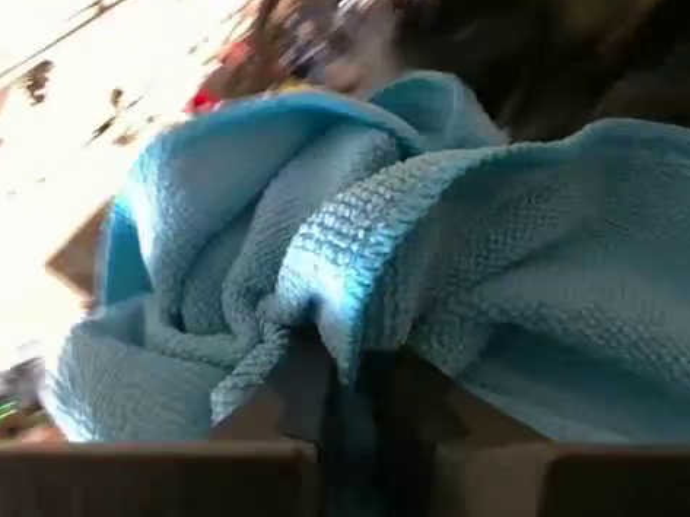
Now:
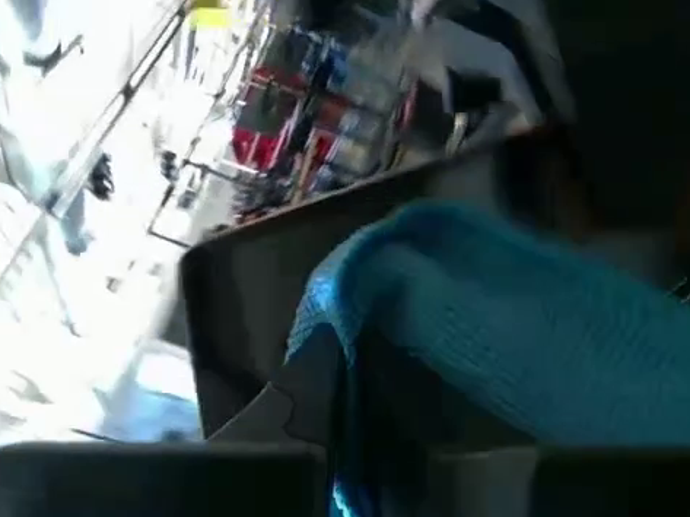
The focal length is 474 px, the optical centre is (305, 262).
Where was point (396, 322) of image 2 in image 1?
moved
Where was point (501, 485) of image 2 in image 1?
on the gripper
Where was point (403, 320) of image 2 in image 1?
moved
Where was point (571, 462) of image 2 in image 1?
on the gripper
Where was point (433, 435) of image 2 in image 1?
on the gripper
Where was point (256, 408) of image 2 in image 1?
on the gripper
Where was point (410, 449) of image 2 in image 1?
on the gripper
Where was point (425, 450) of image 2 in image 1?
on the gripper
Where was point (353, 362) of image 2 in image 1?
on the gripper
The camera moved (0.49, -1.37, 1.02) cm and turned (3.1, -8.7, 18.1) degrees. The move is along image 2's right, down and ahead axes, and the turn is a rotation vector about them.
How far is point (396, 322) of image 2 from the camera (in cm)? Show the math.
Same point in image 1: it moved, so can't triangulate
Depth ≈ 9.4 cm
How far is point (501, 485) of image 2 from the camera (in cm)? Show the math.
Same point in image 1: it moves with the camera, so can't triangulate
Depth ≈ 4.0 cm
